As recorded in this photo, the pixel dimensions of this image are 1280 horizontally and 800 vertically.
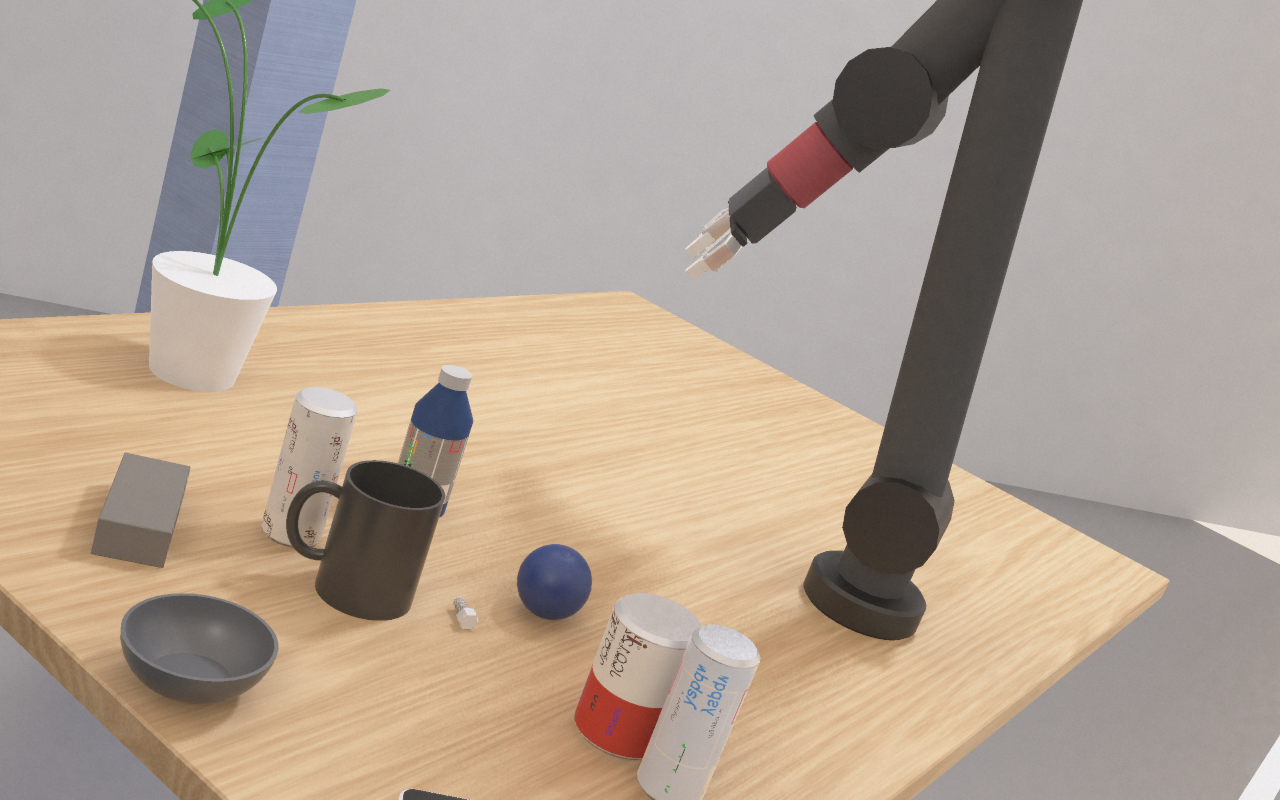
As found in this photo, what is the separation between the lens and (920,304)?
1357mm

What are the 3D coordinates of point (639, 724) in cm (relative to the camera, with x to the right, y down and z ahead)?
(0.0, 24.7, 104.9)

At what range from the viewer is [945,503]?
141.4 centimetres

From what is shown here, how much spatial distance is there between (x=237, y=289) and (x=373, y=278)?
7.777ft

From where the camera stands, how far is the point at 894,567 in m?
1.387

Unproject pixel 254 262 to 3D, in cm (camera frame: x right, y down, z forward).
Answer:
(-65.6, -23.4, 234.4)

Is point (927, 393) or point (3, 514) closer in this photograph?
point (3, 514)

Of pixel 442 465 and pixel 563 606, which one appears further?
pixel 442 465

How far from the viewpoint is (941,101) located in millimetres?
1352

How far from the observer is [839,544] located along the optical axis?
1612 mm

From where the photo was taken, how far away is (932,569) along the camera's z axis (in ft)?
5.365

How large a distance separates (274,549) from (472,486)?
0.938ft

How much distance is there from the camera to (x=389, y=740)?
99.0 cm

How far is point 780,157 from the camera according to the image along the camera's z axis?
4.572 ft

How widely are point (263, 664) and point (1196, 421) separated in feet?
14.825

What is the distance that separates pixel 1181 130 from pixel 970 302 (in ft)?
11.222

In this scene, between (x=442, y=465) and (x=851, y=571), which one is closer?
(x=442, y=465)
